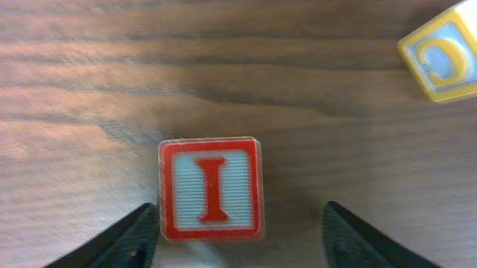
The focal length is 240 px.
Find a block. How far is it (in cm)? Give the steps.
Position in the image: (211, 199)
Edge pixels: (160, 191), (262, 187)
Size in the image = sqrt((262 - 160)^2 + (191 - 187)^2) = 102 px
True size ≈ 3.0 cm
Distance = focal length * true size / size in the image = 240 * 3.0 / 102 = 7.1 cm
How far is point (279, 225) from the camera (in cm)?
10.0
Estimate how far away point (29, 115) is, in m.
0.106
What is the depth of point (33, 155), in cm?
10.5
